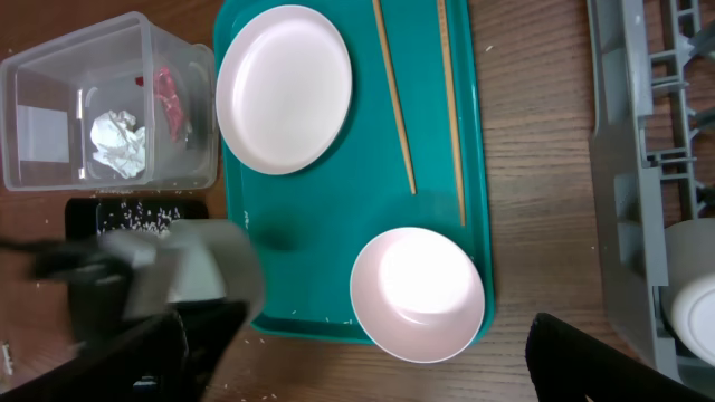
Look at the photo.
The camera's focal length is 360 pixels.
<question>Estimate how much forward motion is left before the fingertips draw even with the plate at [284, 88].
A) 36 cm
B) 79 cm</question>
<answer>A</answer>
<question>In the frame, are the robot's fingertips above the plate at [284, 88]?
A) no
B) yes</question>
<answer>A</answer>
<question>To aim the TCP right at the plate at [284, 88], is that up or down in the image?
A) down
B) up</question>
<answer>B</answer>
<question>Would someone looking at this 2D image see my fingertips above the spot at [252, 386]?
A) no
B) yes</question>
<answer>B</answer>
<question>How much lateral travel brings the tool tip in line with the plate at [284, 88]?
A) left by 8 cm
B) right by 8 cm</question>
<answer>A</answer>
